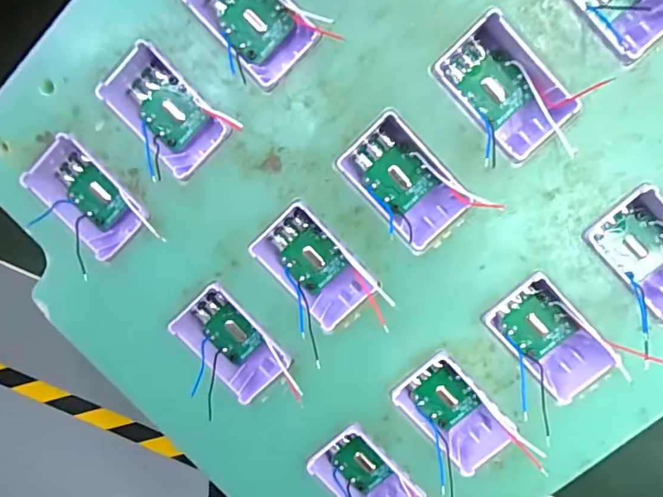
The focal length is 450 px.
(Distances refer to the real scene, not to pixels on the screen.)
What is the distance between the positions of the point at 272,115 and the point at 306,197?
0.022 meters

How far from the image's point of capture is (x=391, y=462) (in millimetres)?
126

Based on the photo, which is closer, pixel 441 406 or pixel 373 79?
pixel 373 79

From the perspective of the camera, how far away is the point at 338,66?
110 millimetres

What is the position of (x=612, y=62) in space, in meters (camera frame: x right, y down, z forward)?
(0.065, -0.043, 0.105)

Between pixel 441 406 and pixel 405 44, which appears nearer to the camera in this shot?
pixel 405 44

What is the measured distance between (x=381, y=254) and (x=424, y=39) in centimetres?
5.3

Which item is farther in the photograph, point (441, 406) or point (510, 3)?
point (441, 406)

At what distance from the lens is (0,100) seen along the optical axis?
11.5 cm

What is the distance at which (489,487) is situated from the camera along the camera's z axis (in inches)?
4.91

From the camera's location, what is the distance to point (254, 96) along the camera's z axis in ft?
0.371

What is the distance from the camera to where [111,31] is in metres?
0.113

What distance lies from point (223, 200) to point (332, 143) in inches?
1.26

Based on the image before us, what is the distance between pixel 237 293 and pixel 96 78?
0.216 feet

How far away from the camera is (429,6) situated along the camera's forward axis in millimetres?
106

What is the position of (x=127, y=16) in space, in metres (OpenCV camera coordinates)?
(-0.050, -0.058, 0.112)

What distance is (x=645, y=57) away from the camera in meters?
0.104

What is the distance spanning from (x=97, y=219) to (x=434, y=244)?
9.4cm

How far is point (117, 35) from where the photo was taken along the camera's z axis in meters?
0.113

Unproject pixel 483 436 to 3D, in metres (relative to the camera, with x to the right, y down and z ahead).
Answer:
(0.044, 0.055, 0.132)
